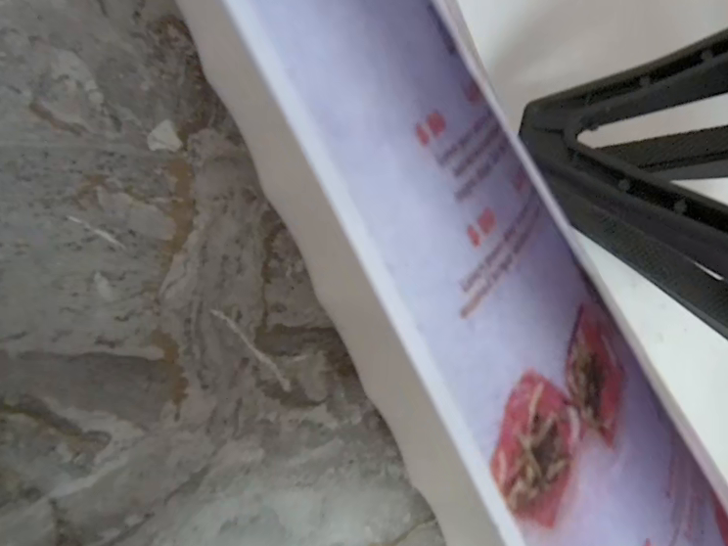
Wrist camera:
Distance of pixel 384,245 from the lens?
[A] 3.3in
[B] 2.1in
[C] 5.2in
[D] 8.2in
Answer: A
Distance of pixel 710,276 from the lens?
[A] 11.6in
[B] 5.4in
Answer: B
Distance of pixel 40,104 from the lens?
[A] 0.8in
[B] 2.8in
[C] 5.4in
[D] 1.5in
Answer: C
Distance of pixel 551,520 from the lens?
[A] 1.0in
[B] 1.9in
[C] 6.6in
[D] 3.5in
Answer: D
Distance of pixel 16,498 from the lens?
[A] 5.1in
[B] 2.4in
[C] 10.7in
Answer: A
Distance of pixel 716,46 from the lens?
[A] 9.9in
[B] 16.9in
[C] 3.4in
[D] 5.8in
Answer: D
